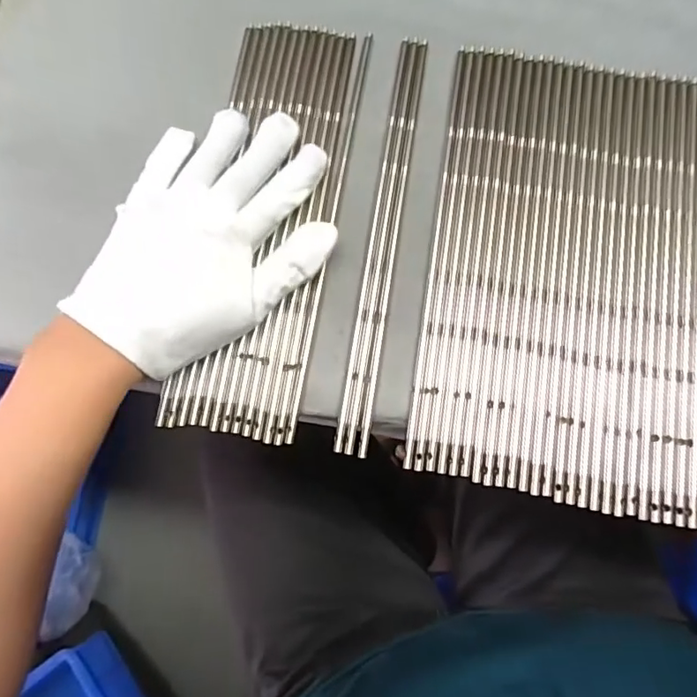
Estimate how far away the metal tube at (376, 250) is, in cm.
31.8
